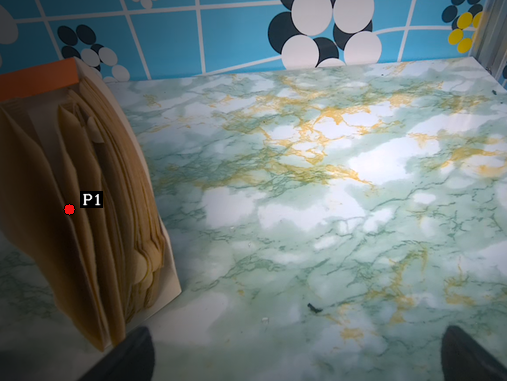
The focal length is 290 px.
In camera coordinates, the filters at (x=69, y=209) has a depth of 15 centimetres.
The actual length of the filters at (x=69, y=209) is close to 15 centimetres.
